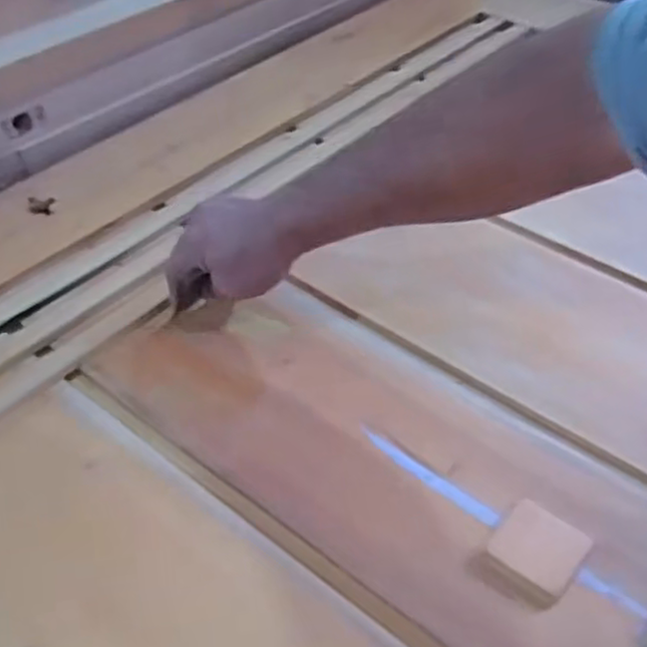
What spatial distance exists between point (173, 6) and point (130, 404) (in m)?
0.593

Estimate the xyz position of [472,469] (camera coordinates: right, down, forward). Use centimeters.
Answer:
(11.8, 11.7, 52.4)

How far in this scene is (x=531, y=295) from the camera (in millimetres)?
669

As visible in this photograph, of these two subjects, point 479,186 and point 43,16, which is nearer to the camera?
point 479,186

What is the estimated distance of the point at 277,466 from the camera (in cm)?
53.2

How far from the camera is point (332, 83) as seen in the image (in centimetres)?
96.2

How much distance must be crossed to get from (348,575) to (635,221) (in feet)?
1.594

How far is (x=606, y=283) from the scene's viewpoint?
0.682 metres

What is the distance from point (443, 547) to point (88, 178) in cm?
57.1

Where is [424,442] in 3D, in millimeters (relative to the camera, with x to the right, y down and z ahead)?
(83, 99, 544)

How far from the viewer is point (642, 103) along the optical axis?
13.67 inches

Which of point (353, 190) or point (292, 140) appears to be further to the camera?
point (292, 140)

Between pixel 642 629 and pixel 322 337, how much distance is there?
35.2 centimetres

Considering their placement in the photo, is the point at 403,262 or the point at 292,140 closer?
the point at 403,262

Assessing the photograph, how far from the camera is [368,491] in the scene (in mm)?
516

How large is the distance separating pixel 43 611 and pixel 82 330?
263mm

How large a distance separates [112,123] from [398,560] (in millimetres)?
705

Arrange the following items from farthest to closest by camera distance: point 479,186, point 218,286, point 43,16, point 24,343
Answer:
point 43,16
point 24,343
point 218,286
point 479,186

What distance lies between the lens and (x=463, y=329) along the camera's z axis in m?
0.641

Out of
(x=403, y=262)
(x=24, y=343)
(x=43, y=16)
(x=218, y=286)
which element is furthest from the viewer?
(x=43, y=16)

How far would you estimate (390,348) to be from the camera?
2.060ft

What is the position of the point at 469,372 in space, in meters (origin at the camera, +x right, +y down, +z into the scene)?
(0.132, 0.047, 0.606)

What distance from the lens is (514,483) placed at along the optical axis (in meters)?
0.510
